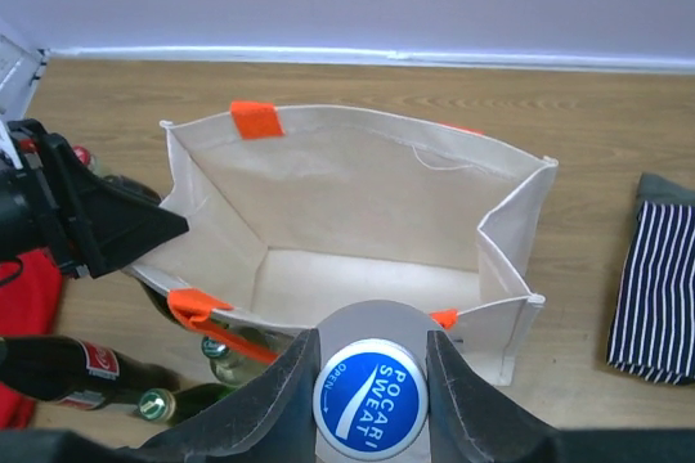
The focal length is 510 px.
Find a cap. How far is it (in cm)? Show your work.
Location: (370, 407)
Edges: (370, 340), (370, 459)
Span in pixels = 459 - 340 = 119 px
True span ~ 2.9 cm
Distance from the camera = focal length * true span / span in pixels = 510 * 2.9 / 119 = 12.4 cm
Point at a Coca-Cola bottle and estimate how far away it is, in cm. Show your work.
Location: (52, 368)
Edges: (71, 405), (84, 341)
Span in pixels = sqrt((84 - 71)**2 + (405 - 341)**2) = 65 px
True span ~ 5.9 cm
Distance from the camera = focal length * true span / span in pixels = 510 * 5.9 / 65 = 46.3 cm
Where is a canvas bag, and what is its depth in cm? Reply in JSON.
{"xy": [321, 208], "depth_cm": 56.2}
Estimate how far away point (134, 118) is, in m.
0.767
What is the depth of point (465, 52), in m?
0.741
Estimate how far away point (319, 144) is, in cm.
45.6
